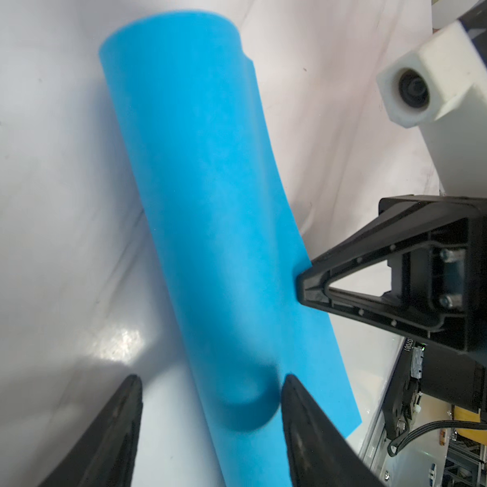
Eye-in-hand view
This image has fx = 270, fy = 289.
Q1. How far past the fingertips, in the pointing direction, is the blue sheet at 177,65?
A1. approx. 0.021 metres

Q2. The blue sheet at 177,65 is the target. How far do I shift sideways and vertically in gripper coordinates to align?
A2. left 0.008 metres, then up 0.093 metres

